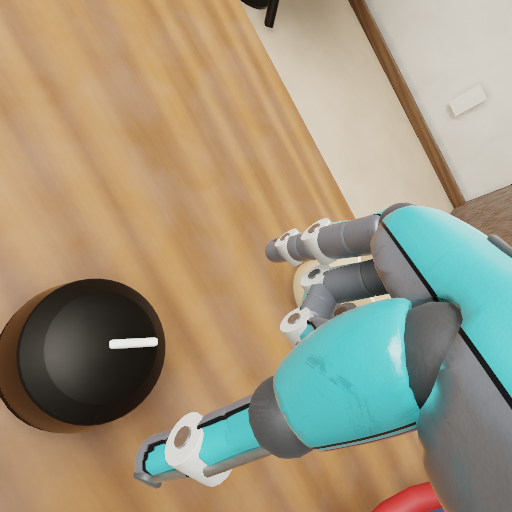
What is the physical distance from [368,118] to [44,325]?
8.948ft

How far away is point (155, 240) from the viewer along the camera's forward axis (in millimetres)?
302

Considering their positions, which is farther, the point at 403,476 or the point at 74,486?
the point at 403,476

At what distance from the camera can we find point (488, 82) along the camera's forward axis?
272.6 cm

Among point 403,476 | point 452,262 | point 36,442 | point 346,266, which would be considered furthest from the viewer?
point 403,476

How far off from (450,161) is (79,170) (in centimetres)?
335.8

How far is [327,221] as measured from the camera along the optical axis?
0.11 meters

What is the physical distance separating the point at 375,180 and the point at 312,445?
8.150ft

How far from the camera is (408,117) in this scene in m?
3.06

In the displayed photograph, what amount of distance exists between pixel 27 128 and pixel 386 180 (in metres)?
2.47

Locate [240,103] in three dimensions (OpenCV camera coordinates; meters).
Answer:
(-0.017, -0.170, 0.423)

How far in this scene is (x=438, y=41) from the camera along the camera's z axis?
2.81 m

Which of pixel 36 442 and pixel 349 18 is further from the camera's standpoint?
pixel 349 18

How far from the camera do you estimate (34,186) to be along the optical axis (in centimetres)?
25.5

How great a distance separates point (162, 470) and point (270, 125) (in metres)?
0.42

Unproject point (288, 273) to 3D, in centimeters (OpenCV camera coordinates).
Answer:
(3.4, 1.8, 39.1)

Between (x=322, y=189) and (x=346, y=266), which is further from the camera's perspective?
(x=322, y=189)

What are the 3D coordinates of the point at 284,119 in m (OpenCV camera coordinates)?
(0.035, -0.169, 0.469)

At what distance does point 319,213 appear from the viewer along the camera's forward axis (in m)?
0.46

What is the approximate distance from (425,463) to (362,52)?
331.3 centimetres

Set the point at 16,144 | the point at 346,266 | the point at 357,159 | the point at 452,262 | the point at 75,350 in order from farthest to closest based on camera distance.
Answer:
the point at 357,159, the point at 16,144, the point at 75,350, the point at 346,266, the point at 452,262

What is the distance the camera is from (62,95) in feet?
0.94

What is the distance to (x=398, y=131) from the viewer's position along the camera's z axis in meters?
2.86
